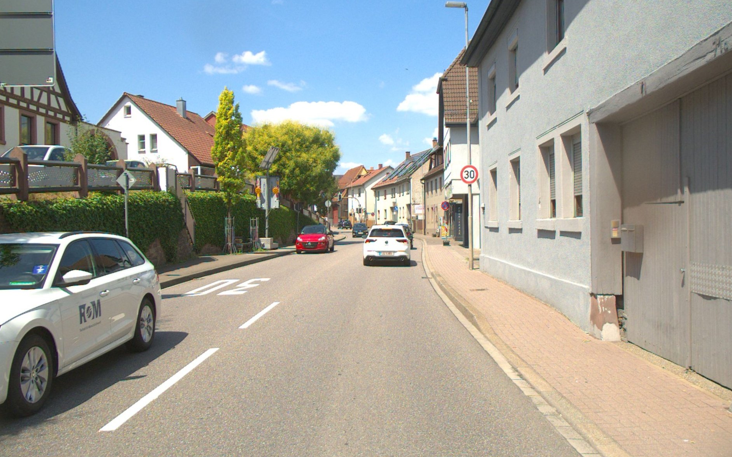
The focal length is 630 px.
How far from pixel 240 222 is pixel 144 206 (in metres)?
14.4

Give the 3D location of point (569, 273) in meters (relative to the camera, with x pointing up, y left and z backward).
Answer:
(-0.68, -3.19, -9.84)

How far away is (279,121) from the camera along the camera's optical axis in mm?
49080

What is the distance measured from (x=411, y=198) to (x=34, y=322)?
7285cm

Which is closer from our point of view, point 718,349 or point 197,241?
point 718,349

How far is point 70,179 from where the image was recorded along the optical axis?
1575 centimetres

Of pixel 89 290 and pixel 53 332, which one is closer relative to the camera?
pixel 53 332

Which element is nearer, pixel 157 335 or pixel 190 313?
pixel 157 335

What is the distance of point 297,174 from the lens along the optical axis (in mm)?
44603

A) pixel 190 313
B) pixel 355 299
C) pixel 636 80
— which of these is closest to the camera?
pixel 636 80

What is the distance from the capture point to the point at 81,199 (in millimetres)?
16269

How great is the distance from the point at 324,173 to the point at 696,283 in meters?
40.1

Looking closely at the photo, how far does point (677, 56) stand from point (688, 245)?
6.25ft

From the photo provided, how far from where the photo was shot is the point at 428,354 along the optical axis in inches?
300

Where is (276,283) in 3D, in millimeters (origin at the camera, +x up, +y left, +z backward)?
(-1386, 2362, -16653)

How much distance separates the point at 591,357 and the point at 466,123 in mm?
29269

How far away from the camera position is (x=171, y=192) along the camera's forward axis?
23104mm

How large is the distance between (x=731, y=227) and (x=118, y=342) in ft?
20.5

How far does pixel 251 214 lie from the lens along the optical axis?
1413 inches

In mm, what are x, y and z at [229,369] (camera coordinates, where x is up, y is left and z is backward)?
(-1447, 1467, -6785)

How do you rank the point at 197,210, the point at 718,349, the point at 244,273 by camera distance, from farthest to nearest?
the point at 197,210
the point at 244,273
the point at 718,349

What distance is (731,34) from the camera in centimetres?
509

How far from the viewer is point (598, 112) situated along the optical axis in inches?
328
